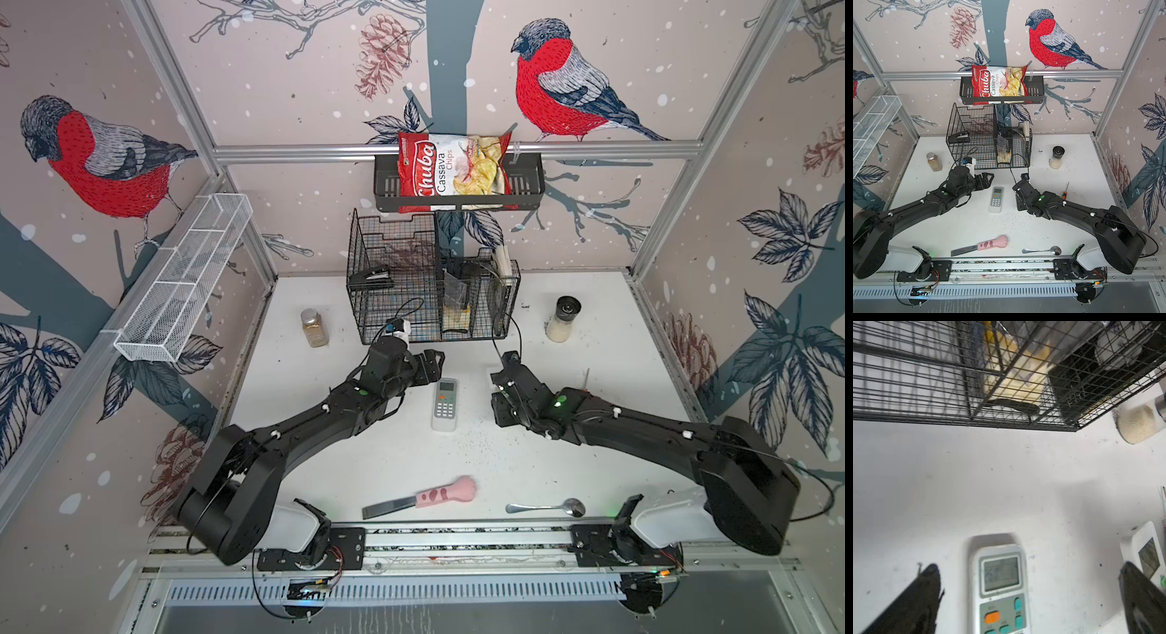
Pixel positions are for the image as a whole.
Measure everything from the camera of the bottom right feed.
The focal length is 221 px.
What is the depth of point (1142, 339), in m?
0.245
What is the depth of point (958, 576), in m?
0.194
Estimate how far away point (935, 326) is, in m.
0.276
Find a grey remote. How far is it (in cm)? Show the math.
Position in the image: (1000, 597)
Endpoints: (970, 598), (1027, 594)
Apparent span = √((1027 − 970)² + (598 − 594)²) = 57 px
Real span ≈ 5.3 cm
Distance = focal length × real span / apparent span = 221 × 5.3 / 57 = 20.5 cm
